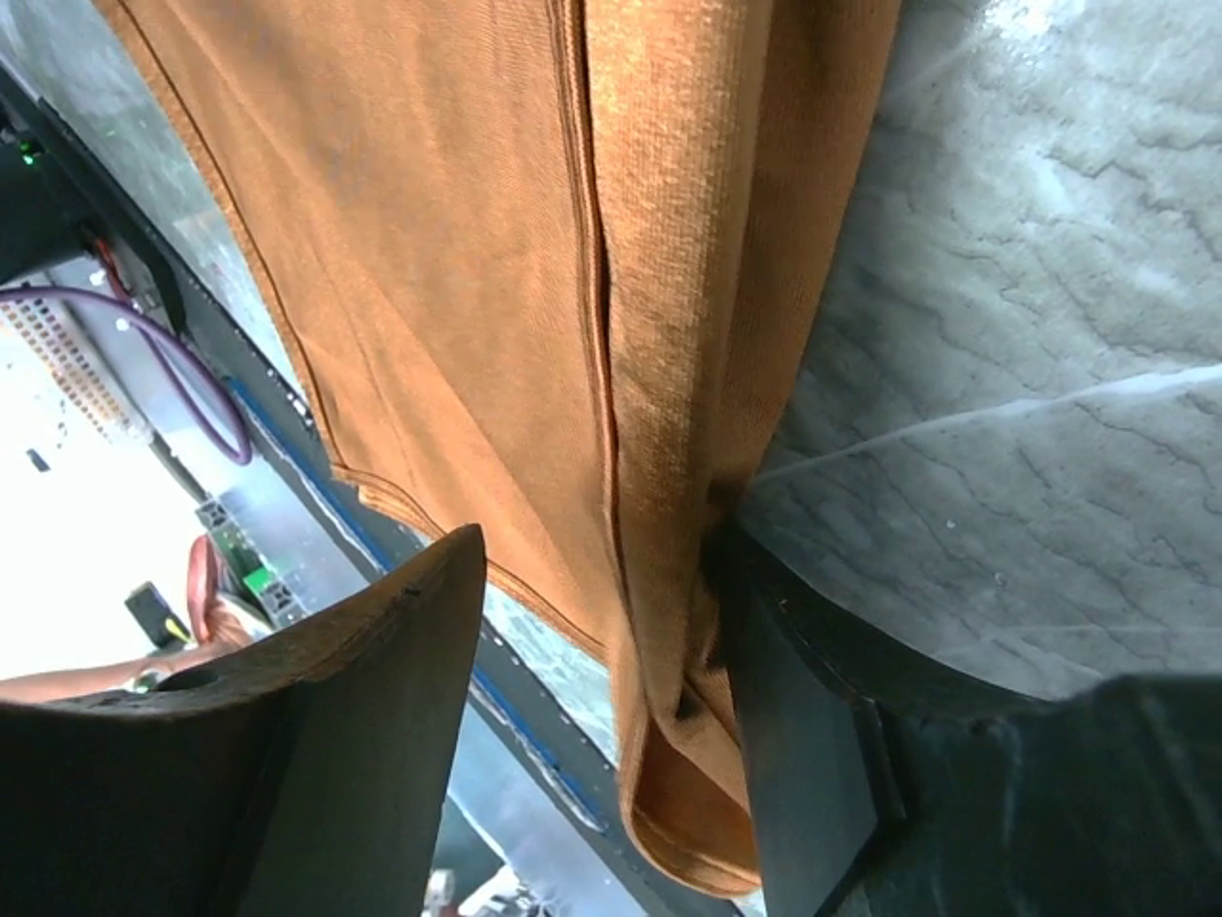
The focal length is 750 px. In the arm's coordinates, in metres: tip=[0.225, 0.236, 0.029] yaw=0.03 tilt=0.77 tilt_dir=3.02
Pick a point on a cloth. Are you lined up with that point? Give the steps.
Cloth: at (537, 228)
Going straight down, the gripper lands at: (662, 497)
Gap right in the picture ≈ -0.020 m
Gap up in the picture ≈ 0.058 m
Picture right, in the arm's axes = (cos(yaw), sin(yaw)) = (cos(0.03), sin(0.03)) = (1.000, 0.030)
Picture up, in the arm's axes = (-sin(yaw), cos(yaw)) = (-0.030, 1.000)
Move = gap right × picture right + gap up × picture up = -0.020 × (1.000, 0.030) + 0.058 × (-0.030, 1.000) = (-0.022, 0.057) m
New position = tip + move = (0.225, 0.236) + (-0.022, 0.057) = (0.203, 0.293) m
Distance to move = √((-0.022)² + 0.057²) = 0.061 m
Lined up (within 0.02 m)? 0.061 ≥ 0.02, so no
